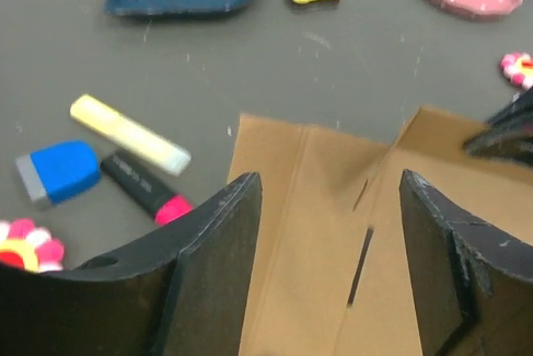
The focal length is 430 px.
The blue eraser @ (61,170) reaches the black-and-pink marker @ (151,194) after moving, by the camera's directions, 0.068 metres right, 0.021 metres down and 0.011 metres forward.
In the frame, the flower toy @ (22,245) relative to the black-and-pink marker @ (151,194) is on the left.
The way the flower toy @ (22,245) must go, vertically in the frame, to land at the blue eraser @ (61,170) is up.
